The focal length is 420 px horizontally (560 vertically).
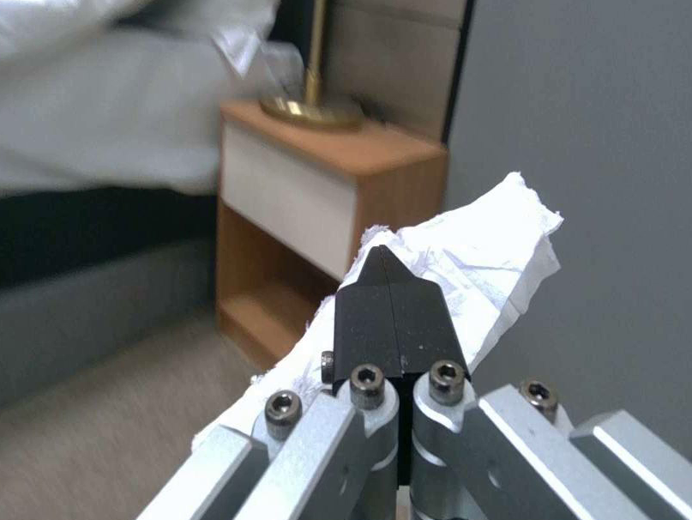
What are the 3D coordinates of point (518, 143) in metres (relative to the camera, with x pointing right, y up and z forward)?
(0.327, 0.165, 0.788)

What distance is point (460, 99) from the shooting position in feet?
2.783

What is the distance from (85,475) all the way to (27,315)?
0.823 feet

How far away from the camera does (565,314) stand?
78.4 centimetres

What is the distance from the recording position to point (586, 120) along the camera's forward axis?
0.707 meters

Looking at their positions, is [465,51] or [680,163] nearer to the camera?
[680,163]

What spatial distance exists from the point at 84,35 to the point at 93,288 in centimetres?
37.2

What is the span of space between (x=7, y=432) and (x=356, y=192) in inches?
26.47

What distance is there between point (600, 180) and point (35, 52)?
0.907 m

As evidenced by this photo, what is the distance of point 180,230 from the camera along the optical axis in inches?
37.73

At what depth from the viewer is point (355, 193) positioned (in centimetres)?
67.9

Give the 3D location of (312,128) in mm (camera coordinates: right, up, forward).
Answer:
(-65, 194, 817)

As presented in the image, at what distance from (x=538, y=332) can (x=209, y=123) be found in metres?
0.737

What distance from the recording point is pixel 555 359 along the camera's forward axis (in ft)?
2.666

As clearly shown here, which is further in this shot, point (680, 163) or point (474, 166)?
point (474, 166)

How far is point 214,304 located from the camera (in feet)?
3.517

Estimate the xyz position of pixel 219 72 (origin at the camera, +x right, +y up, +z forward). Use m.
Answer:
(-0.257, 0.287, 0.850)

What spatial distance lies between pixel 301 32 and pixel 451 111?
42.3 centimetres

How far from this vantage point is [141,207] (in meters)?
0.852

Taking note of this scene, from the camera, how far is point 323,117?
0.828 m
